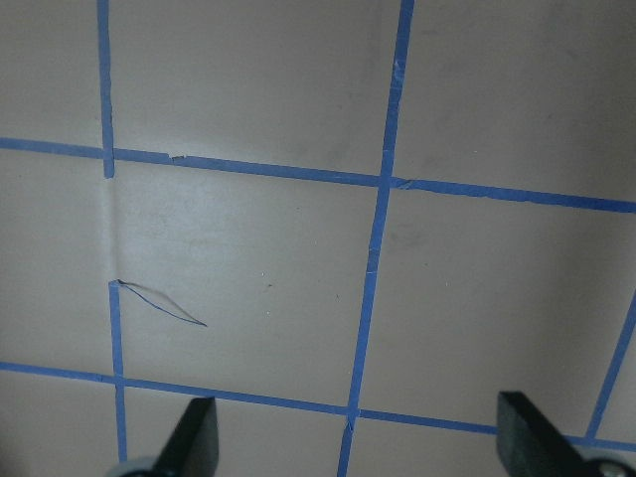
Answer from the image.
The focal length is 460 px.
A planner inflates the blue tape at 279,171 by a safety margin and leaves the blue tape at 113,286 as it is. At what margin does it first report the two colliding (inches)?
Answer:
around 5 inches
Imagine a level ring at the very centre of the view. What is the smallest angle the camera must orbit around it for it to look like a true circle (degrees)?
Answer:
around 19°
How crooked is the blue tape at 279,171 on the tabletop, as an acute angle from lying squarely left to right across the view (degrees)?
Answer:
around 5°
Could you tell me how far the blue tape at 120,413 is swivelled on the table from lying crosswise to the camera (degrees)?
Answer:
around 83°
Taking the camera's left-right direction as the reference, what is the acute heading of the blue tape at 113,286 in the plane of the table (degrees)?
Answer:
around 85°
